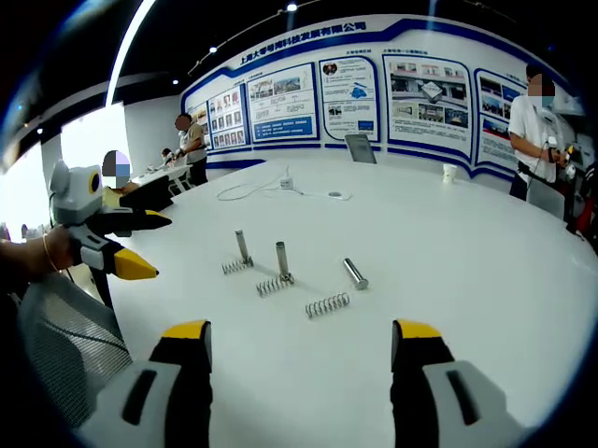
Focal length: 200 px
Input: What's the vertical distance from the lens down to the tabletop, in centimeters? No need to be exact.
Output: The camera is at 19 cm.
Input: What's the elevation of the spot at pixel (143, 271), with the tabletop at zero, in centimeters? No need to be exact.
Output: It's 10 cm up.
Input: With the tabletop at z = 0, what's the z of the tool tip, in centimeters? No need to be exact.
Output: The drop is 8 cm.
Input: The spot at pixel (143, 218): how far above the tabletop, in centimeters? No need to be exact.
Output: It's 12 cm up.
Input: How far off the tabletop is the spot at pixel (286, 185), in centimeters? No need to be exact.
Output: Its height is 2 cm.
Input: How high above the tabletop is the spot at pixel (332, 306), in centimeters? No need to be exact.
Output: Its height is 0 cm.
